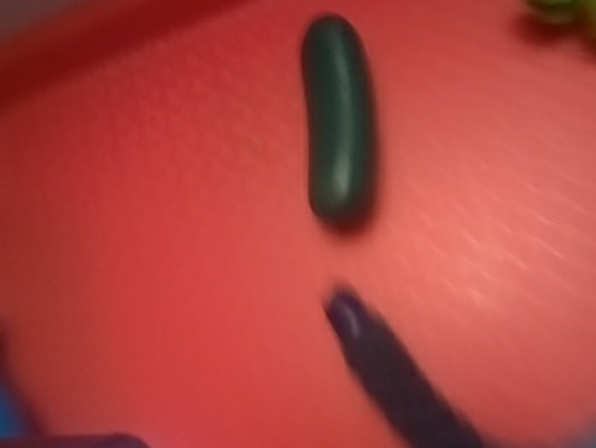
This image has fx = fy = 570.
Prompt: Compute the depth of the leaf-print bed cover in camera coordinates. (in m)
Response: Leaf-print bed cover not visible.

Prompt: Any plastic pickle in view?
Response: Yes.

